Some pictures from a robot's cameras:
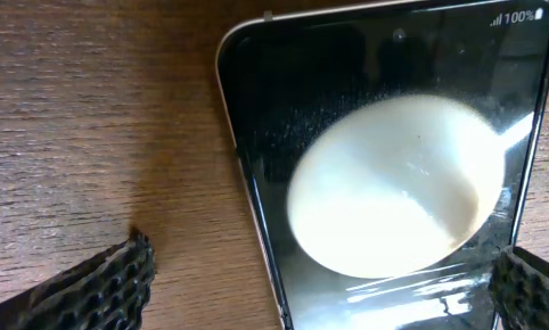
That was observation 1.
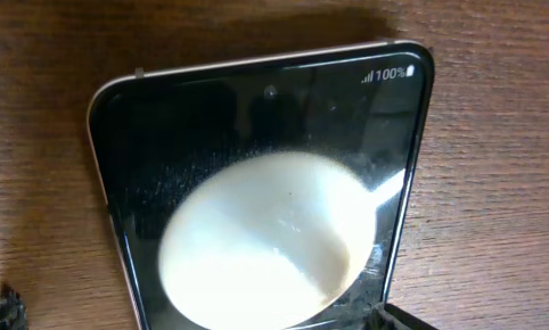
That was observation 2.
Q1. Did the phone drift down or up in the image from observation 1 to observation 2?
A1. down

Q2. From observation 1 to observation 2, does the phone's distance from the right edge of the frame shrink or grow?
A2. grow

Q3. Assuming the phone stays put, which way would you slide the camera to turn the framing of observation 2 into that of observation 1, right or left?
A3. left

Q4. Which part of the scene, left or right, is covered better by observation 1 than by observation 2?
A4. left

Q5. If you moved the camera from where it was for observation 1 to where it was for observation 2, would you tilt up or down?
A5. up

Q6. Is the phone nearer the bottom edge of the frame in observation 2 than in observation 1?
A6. yes

